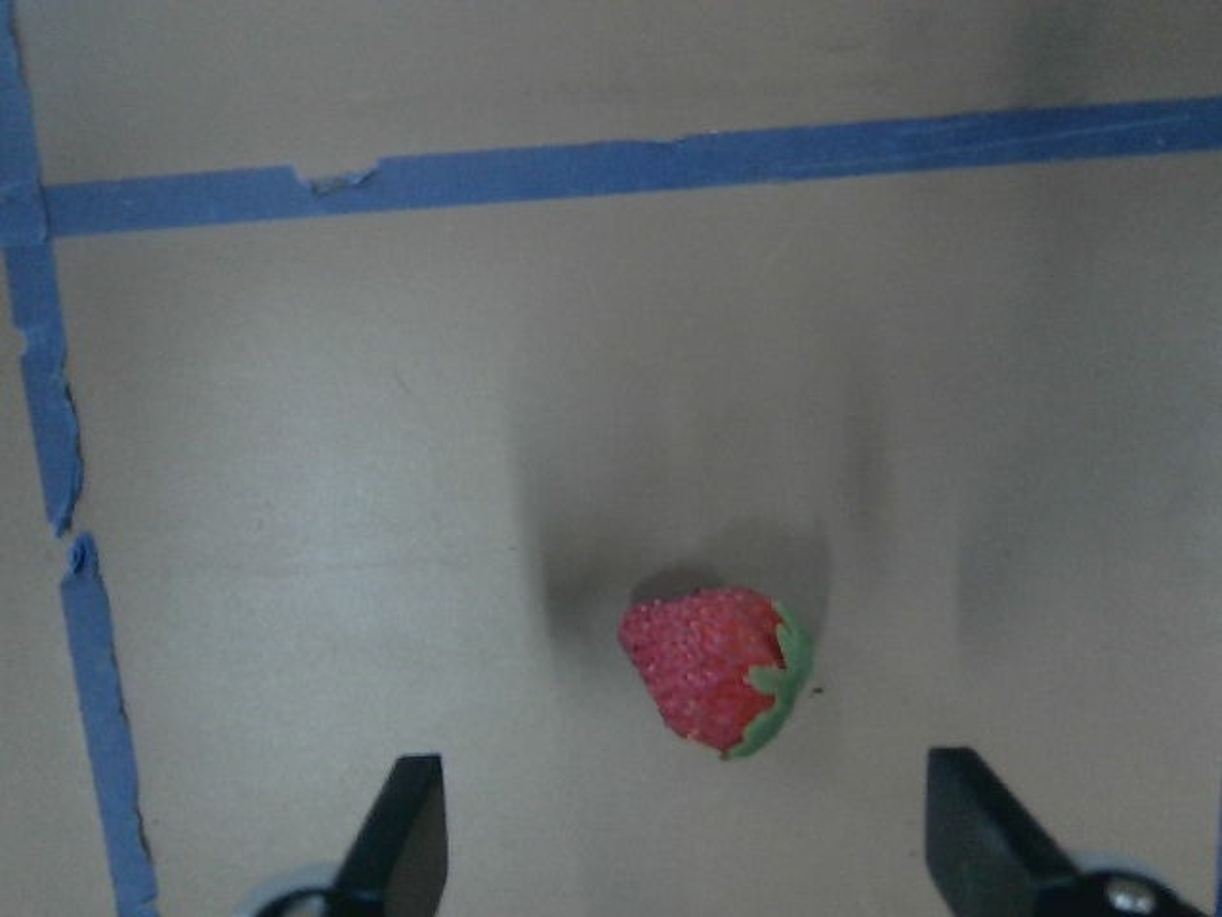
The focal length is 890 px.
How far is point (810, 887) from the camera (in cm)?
19.7
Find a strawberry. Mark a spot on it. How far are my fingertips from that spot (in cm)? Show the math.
Where the fingertips would meet: at (681, 780), depth ≈ 16.0 cm
Strawberry: at (722, 654), depth ≈ 16.2 cm
Forward = object depth - fingertip depth = 16.2 - 16.0 = 0.2 cm
Right of the fingertips ≈ 0.8 cm
Down from the fingertips ≈ -2.3 cm
Straight-line distance = √(forward² + right² + down²) = √(0.2² + 0.8² + (-2.3)²) = 2.4 cm
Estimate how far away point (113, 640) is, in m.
0.186
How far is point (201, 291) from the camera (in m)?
0.175
